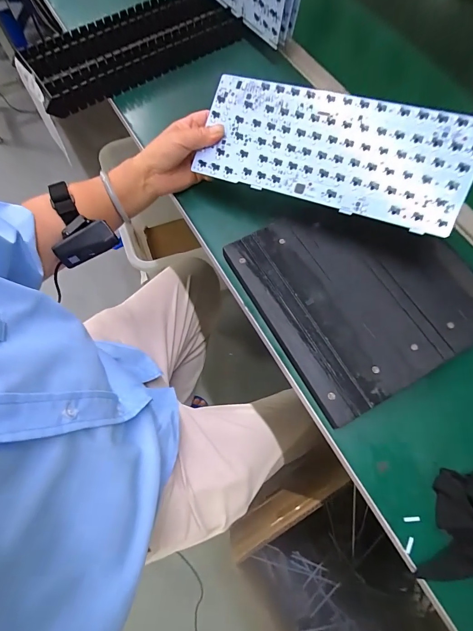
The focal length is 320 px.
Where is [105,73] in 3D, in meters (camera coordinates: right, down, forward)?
(-0.204, -0.376, 0.511)

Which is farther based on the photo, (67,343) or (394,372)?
(394,372)

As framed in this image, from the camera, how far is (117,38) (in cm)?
55.1

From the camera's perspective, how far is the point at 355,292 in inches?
14.87

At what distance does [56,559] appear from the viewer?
0.196m

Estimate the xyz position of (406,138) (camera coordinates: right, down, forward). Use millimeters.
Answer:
(182, -189, 354)

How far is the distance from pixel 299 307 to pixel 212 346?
2.493 ft

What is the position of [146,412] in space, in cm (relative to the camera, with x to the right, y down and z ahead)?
(-10.7, 11.6, 37.5)

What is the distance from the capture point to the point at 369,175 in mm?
363

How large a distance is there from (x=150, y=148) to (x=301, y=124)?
0.188 m

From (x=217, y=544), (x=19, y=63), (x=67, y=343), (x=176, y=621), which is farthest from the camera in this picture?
(x=217, y=544)

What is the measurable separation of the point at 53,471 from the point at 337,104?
45.0cm

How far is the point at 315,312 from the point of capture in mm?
373

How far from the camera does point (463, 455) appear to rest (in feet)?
1.072

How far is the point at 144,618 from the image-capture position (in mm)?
719

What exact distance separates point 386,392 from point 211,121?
38.8cm

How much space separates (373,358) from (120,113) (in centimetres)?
52.2

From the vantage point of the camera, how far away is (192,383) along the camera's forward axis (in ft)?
2.414

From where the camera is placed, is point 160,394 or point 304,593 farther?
point 304,593

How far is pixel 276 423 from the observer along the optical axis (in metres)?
0.561

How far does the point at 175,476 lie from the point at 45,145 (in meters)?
1.772

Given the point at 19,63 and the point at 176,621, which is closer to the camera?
the point at 19,63

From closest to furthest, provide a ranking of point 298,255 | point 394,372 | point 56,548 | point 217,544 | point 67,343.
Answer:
1. point 56,548
2. point 67,343
3. point 394,372
4. point 298,255
5. point 217,544
